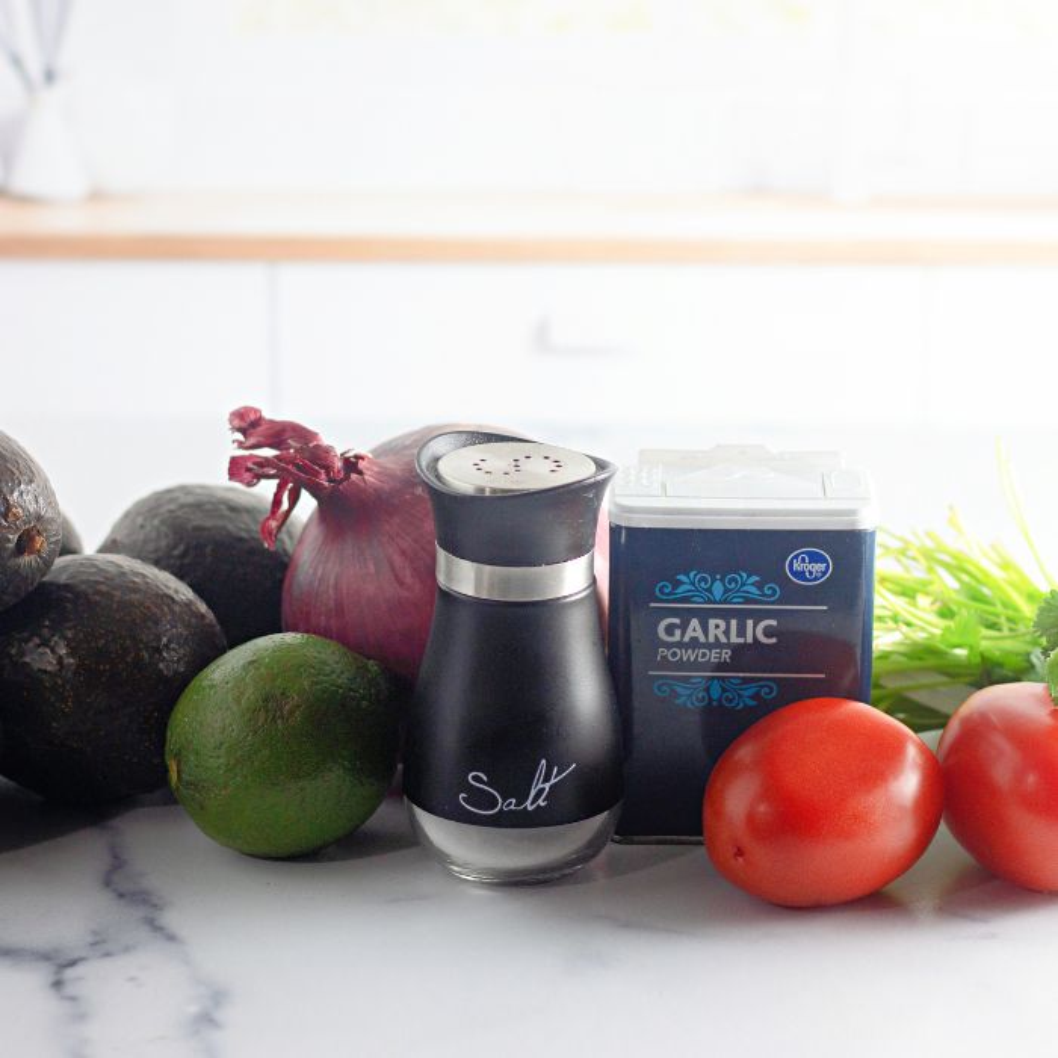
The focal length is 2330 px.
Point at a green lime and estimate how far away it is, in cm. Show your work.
Pixel: (283, 744)
Opposite edges: (177, 798), (392, 686)
Apparent size = sqrt((392 - 177)^2 + (798 - 686)^2) = 242 px
Physical size ≈ 6.3 cm
Depth = focal length * physical size / apparent size = 2330 * 6.3 / 242 = 60.7 cm
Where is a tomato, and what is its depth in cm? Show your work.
Pixel: (821, 804)
Opposite edges: (706, 838), (939, 768)
Apparent size = sqrt((939 - 706)^2 + (838 - 768)^2) = 243 px
Physical size ≈ 6.1 cm
Depth = focal length * physical size / apparent size = 2330 * 6.1 / 243 = 58.5 cm
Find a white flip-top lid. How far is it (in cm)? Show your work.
Pixel: (742, 490)
Opposite edges: (612, 490), (872, 493)
Apparent size = sqrt((872 - 612)^2 + (493 - 490)^2) = 260 px
Physical size ≈ 6.8 cm
Depth = focal length * physical size / apparent size = 2330 * 6.8 / 260 = 60.9 cm
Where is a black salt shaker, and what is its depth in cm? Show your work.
Pixel: (513, 665)
Opposite edges: (513, 439), (516, 880)
Apparent size = sqrt((516 - 513)^2 + (880 - 439)^2) = 441 px
Physical size ≈ 11.2 cm
Depth = focal length * physical size / apparent size = 2330 * 11.2 / 441 = 59.2 cm
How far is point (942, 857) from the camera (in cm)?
62.5
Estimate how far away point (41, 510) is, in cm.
61.8
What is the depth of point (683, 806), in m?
0.632
